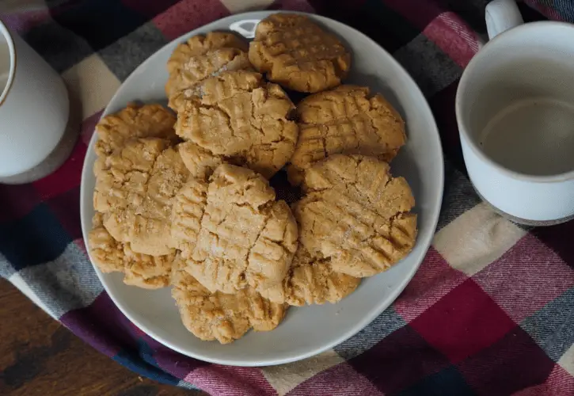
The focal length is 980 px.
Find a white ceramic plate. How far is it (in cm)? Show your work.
Position in the image: (308, 318)
Endpoints: (165, 344), (419, 93)
Apparent span = sqrt((419 - 165)^2 + (344 - 93)^2) = 357 px
Real span: about 22.3 cm
Depth = focal length * real span / apparent span = 980 * 22.3 / 357 = 61.2 cm
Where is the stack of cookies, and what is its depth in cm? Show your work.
Position in the image: (229, 168)
Endpoints: (100, 268), (388, 104)
Apparent span = sqrt((388 - 100)^2 + (268 - 104)^2) = 331 px
Real span: about 19.9 cm
Depth = focal length * real span / apparent span = 980 * 19.9 / 331 = 58.9 cm
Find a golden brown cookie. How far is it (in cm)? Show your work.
Position in the image: (235, 232)
Endpoints: (200, 181), (271, 284)
Apparent span = sqrt((271 - 200)^2 + (284 - 181)^2) = 125 px
Real span: about 7.2 cm
Depth = focal length * real span / apparent span = 980 * 7.2 / 125 = 56.4 cm
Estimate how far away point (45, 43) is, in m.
0.704
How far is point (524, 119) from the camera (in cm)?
60.8
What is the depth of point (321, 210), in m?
0.578
